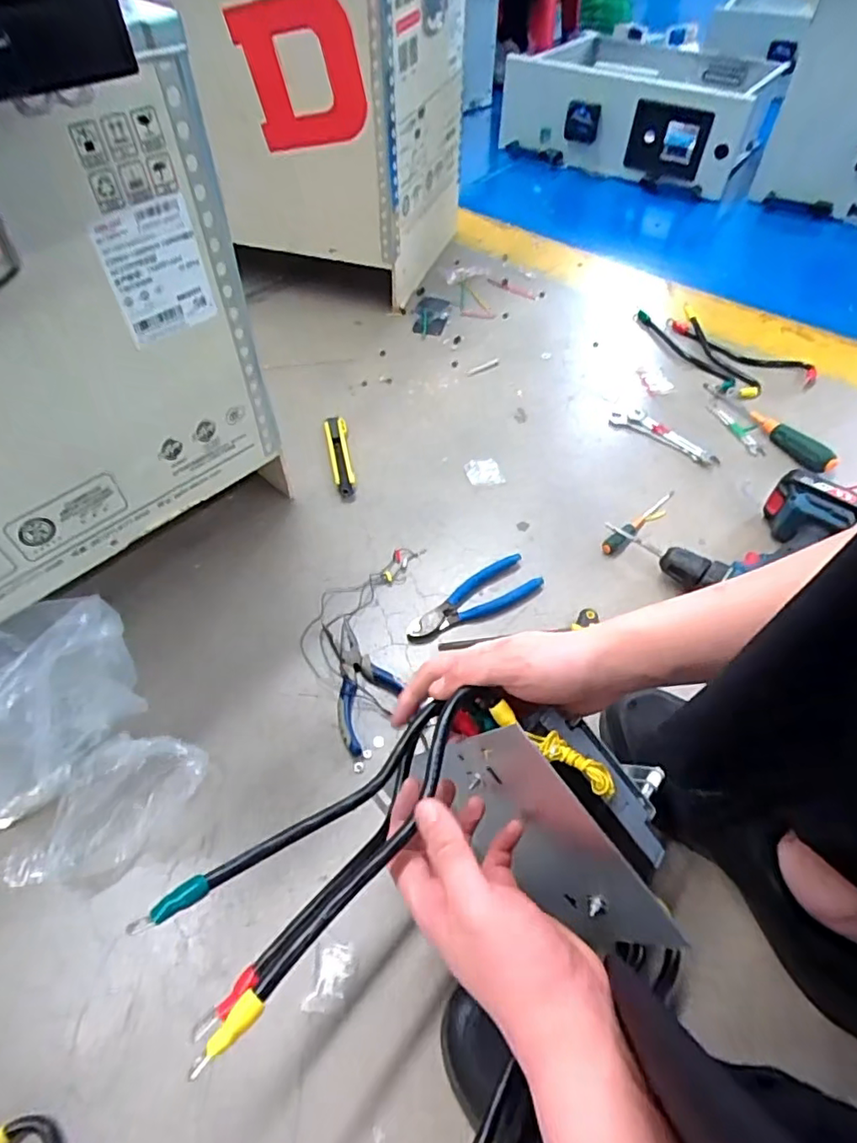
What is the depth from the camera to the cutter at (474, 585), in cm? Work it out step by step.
Edge pixels: (406, 633), (518, 567)
True size across the line of sight: about 14.8 cm
Size in the image = sqrt((518 - 406)^2 + (633 - 567)^2) = 130 px
Focal length: about 580 px
Depth = focal length * true size / size in the image = 580 * 14.8 / 130 = 66.0 cm
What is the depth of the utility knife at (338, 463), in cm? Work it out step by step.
Edge pixels: (333, 417), (347, 500)
True size across the line of sight: about 11.7 cm
Size in the image = sqrt((347 - 333)^2 + (500 - 417)^2) = 84 px
Depth = focal length * true size / size in the image = 580 * 11.7 / 84 = 80.8 cm
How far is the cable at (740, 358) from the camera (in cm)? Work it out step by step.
Edge pixels: (670, 328), (817, 377)
True size across the line of sight: about 25.6 cm
Size in the image = sqrt((817 - 670)^2 + (377 - 328)^2) = 155 px
Depth = focal length * true size / size in the image = 580 * 25.6 / 155 = 95.8 cm
